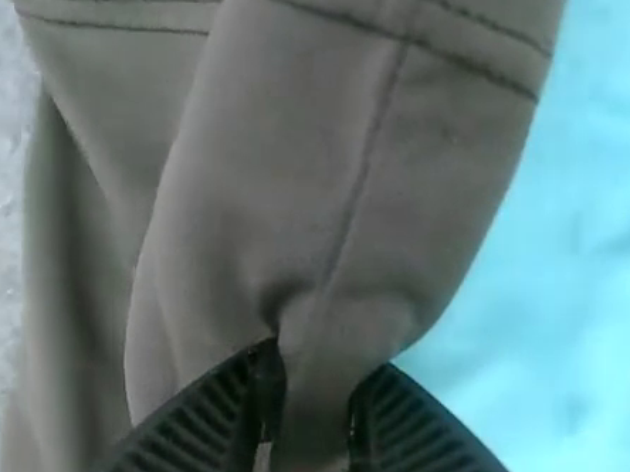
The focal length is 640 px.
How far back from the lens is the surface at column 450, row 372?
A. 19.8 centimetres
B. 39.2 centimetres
A.
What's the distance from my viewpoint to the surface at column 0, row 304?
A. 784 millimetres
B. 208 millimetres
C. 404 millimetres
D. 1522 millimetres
B.
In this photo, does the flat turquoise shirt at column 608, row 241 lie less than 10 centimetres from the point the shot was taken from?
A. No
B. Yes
A.
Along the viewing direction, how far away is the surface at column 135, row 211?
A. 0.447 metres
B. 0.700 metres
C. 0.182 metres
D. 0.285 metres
C.
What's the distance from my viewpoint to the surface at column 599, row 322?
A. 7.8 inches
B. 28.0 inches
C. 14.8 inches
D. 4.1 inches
A.
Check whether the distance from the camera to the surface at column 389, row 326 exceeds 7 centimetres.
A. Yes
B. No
A.
